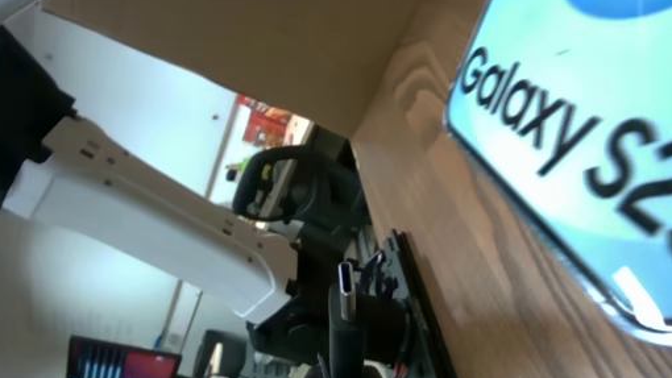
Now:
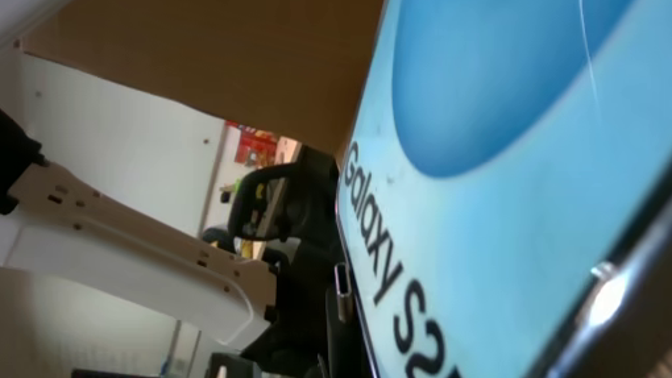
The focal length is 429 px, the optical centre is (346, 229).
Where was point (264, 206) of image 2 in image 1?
[269, 186]
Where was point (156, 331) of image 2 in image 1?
[151, 304]
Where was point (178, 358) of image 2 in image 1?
[172, 332]
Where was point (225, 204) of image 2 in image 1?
[231, 182]
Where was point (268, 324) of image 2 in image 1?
[288, 298]
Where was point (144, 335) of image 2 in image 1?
[141, 307]
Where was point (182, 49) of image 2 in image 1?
[203, 18]
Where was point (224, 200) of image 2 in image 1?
[230, 178]
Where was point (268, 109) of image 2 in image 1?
[285, 87]
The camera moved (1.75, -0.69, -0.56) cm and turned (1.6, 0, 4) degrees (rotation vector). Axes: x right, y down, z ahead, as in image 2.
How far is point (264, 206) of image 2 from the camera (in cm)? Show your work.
In image 1: (269, 186)
Lens distortion: small
Corrected for the turn = (269, 186) rotated by (-1.6, 0, -4) degrees = (267, 204)
Disparity in x = 267 − 264 = 3 px, too small to triangulate
Estimated depth ≈ 183.9 cm
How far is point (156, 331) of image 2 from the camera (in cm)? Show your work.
In image 1: (151, 304)
Lens distortion: small
Corrected for the turn = (151, 304) rotated by (-1.6, 0, -4) degrees = (156, 330)
Disparity in y = 330 − 331 = -1 px, too small to triangulate
Estimated depth ≈ 247.1 cm
